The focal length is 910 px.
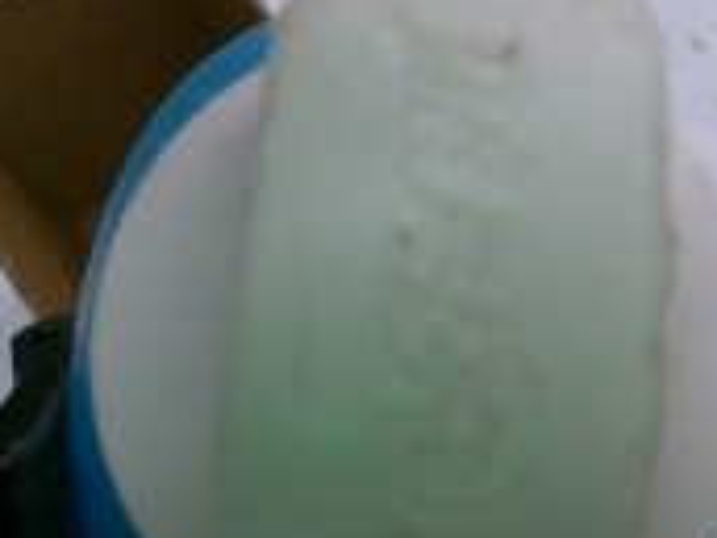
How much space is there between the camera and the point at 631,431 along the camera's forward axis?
0.06m

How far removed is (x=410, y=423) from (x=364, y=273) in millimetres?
10

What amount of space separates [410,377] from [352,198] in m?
0.01

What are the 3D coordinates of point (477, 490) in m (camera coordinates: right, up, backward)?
(0.008, -0.015, -0.060)

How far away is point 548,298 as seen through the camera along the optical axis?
60mm

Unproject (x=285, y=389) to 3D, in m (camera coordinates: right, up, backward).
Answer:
(-0.005, -0.008, -0.058)

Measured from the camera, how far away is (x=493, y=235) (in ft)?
0.20

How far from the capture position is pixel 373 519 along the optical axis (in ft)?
0.20

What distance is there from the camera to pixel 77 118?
1.126ft

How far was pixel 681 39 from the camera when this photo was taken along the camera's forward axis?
16.89 inches

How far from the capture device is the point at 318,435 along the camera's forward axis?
59mm

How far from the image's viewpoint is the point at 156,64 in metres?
0.34

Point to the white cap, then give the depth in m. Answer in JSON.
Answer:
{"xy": [448, 248], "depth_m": 0.059}
